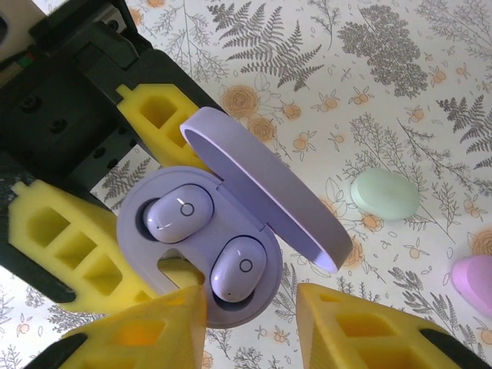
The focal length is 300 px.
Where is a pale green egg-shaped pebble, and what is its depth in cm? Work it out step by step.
Position in the image: (384, 194)
Opposite edges: (353, 180), (418, 208)
Size in the image = √((418 - 353)² + (208 - 180)²) = 71 px
Actual size ≈ 6.2 cm
Distance = focal length · actual size / size in the image = 300 · 6.2 / 71 = 26.2 cm
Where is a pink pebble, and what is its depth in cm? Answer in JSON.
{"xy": [473, 283], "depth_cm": 25.1}
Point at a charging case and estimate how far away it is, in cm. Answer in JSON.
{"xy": [247, 314], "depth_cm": 9.8}
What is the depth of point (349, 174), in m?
0.304
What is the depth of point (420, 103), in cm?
32.8
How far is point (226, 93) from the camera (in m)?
0.330
